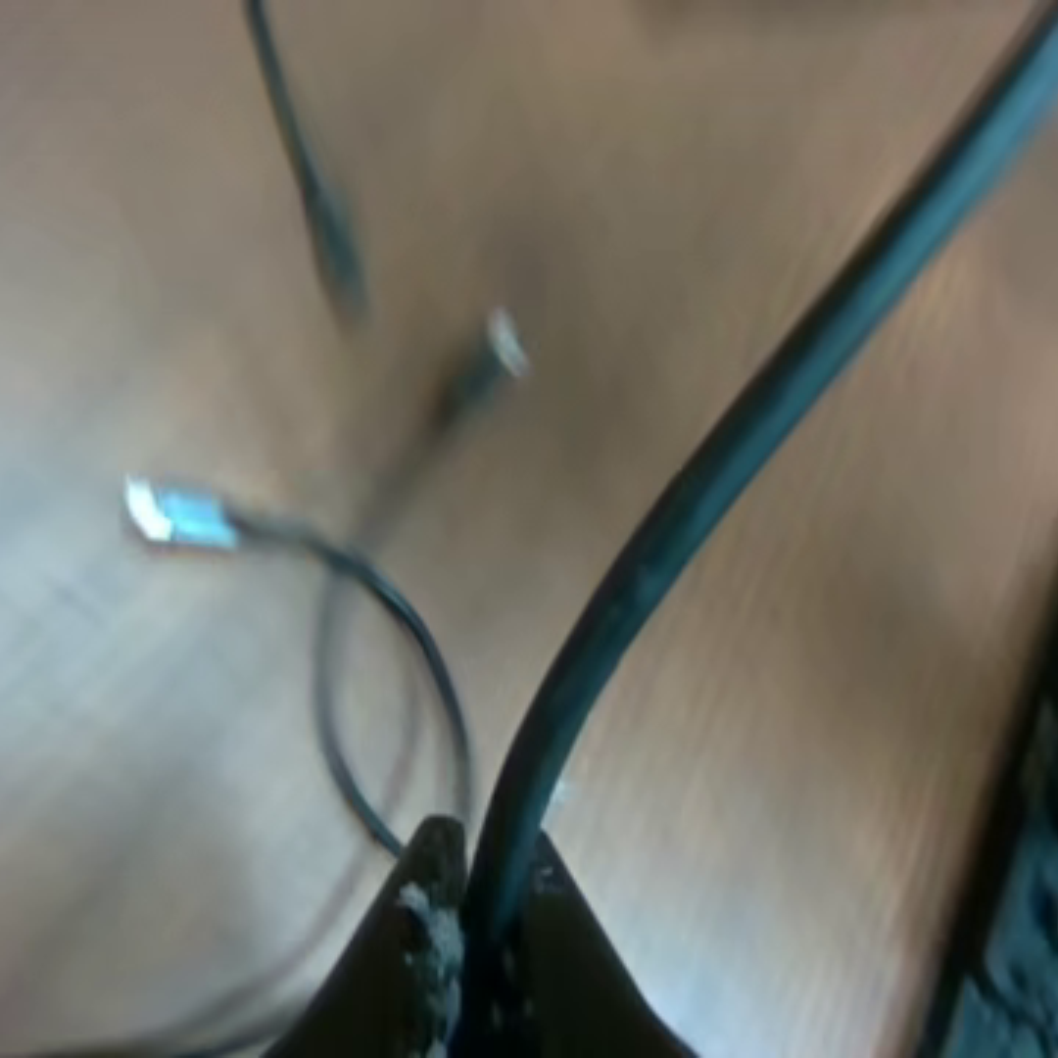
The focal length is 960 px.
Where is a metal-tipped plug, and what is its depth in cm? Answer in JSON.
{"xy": [177, 515], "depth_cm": 29.7}
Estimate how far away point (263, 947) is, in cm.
28.1
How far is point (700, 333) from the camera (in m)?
0.40
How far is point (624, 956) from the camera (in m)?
0.33
